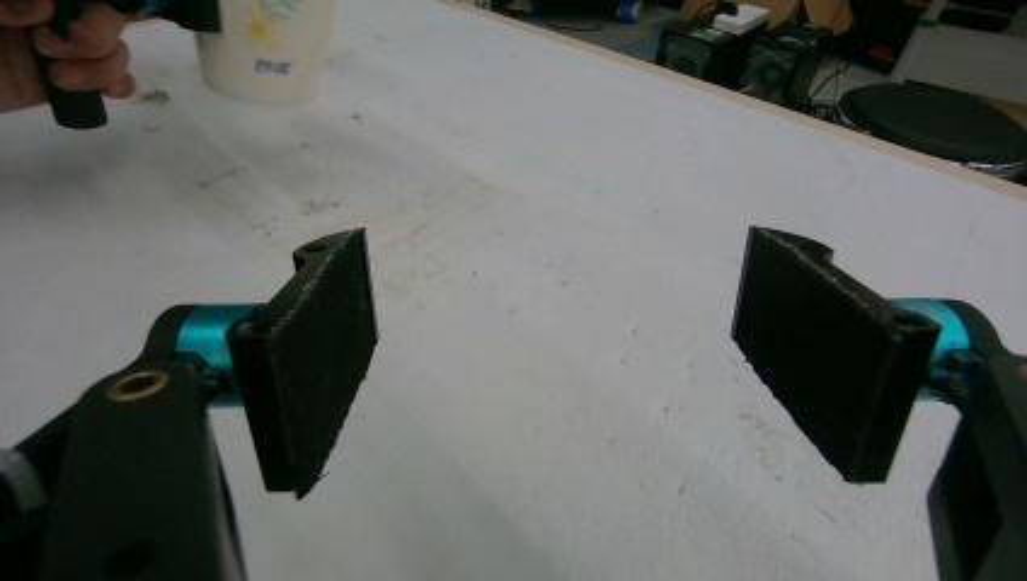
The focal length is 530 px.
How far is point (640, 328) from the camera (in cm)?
23.9
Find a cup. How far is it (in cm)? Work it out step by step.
Pixel: (262, 56)
Edges: (199, 52), (325, 52)
Span in the image = 325 - 199 = 126 px
Actual span ≈ 5.8 cm
Distance = focal length · actual span / span in the image = 530 · 5.8 / 126 = 24.4 cm
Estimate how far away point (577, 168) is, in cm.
34.1
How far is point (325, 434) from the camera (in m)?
0.085
